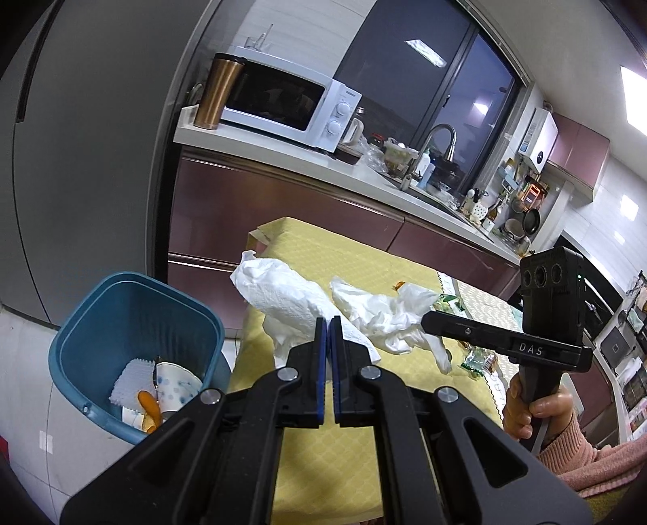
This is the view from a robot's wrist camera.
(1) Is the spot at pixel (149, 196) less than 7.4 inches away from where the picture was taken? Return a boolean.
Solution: false
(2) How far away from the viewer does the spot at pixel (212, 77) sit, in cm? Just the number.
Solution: 42.7
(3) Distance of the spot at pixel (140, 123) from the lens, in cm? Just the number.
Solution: 33.3
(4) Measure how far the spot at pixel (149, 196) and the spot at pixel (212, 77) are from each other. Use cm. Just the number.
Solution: 31.8
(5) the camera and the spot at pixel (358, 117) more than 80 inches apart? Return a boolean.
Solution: false
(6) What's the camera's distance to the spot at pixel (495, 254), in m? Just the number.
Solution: 1.259
